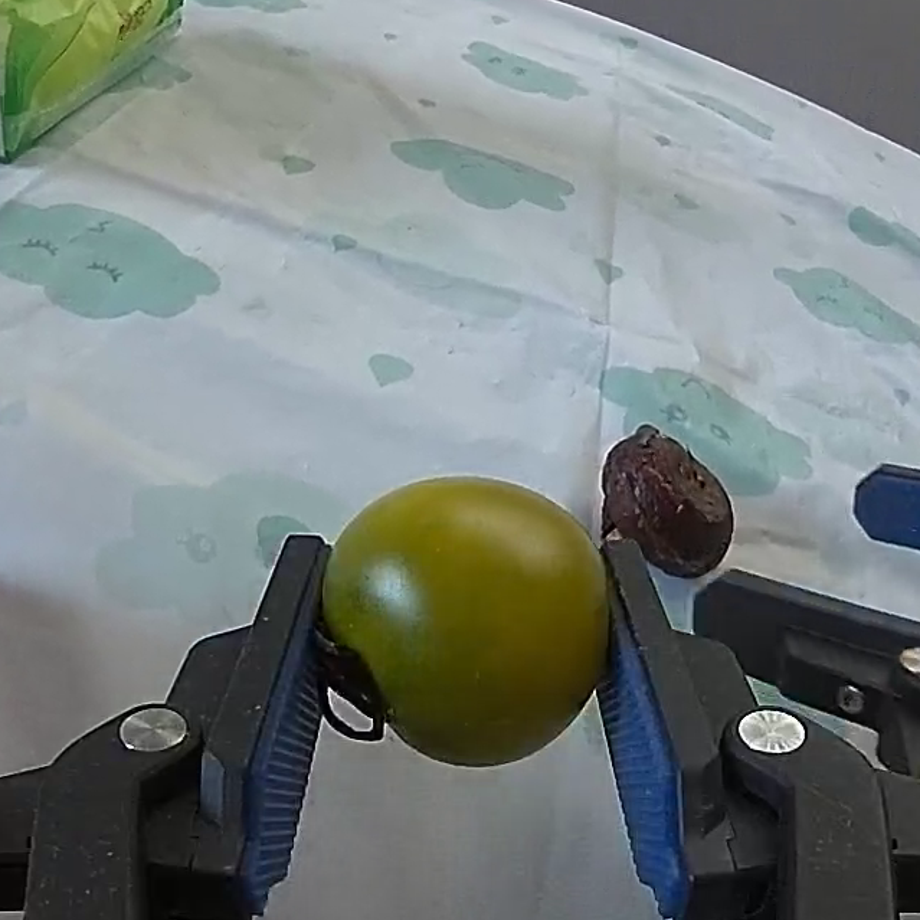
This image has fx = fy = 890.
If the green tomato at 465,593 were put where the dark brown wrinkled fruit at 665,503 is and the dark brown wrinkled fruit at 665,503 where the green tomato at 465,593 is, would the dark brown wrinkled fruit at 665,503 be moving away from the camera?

no

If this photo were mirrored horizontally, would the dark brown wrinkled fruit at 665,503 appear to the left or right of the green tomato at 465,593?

left

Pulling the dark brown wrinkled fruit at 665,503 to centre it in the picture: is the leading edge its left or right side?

left

